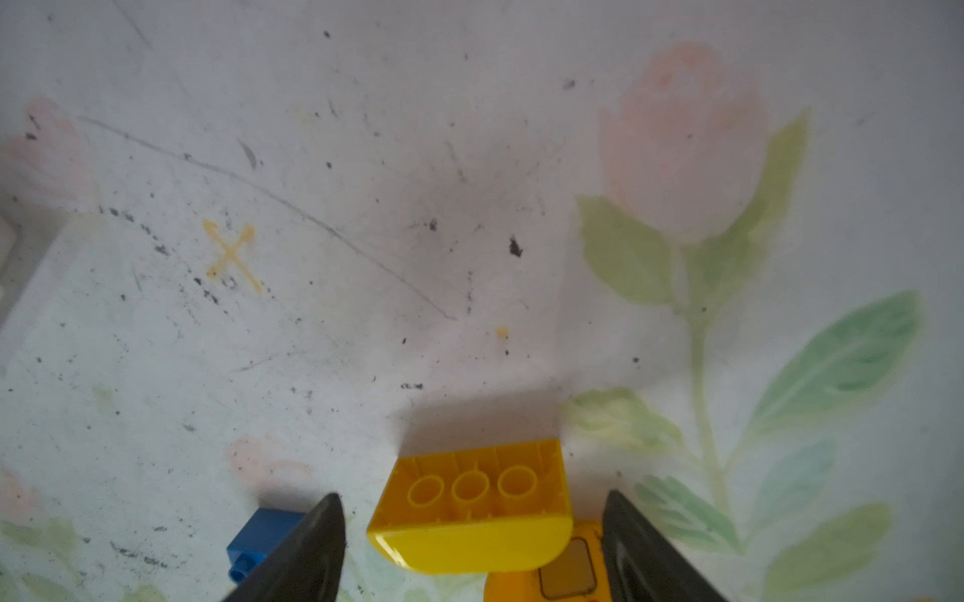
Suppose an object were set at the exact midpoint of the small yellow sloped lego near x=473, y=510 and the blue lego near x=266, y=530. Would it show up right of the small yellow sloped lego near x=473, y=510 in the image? No.
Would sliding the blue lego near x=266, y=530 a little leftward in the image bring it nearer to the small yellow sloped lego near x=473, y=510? No.
